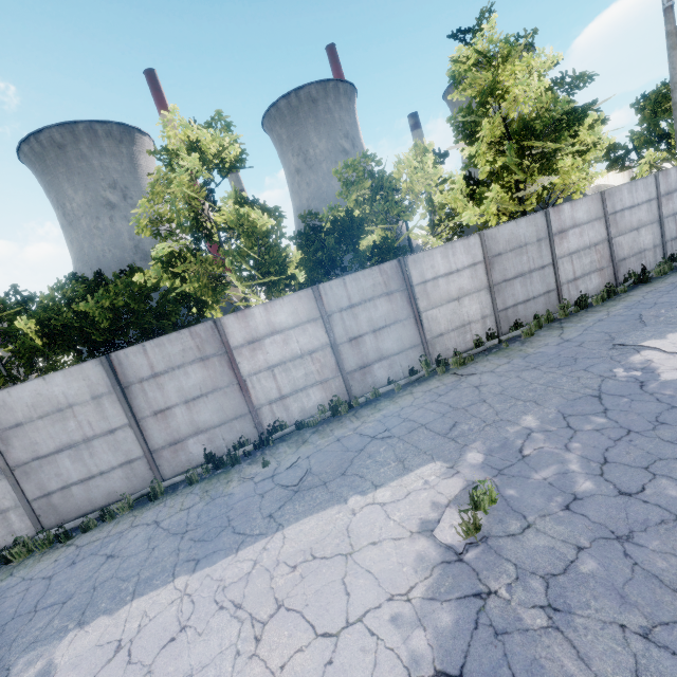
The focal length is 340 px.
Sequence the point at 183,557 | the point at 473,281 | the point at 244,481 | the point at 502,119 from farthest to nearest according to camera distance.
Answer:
1. the point at 502,119
2. the point at 473,281
3. the point at 244,481
4. the point at 183,557

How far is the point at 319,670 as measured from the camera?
11.8 ft

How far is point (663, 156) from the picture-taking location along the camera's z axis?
781 inches

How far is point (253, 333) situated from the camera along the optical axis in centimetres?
966

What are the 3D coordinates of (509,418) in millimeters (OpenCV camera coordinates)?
(3537, 1653, 7008)

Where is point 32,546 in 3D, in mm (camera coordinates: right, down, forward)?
(-6898, 4682, 7625)

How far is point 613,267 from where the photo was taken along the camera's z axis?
13188mm

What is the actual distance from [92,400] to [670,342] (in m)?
14.0

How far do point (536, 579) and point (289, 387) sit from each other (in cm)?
736

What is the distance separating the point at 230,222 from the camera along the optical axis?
9.22 meters

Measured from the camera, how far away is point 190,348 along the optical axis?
30.5ft

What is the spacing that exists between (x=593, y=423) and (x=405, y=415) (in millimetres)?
3851

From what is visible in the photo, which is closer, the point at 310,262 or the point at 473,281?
the point at 473,281

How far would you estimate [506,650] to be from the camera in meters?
3.27

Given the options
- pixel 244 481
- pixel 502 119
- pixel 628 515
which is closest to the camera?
pixel 628 515

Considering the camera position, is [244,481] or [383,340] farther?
[383,340]

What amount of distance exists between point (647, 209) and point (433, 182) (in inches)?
347

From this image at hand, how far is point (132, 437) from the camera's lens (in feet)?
29.3

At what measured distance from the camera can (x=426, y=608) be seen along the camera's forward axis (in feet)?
12.7

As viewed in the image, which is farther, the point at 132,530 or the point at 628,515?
the point at 132,530

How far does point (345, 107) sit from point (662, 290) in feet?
276

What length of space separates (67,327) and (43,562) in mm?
7222

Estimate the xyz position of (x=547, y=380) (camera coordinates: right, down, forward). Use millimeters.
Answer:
(4952, 990, 8023)
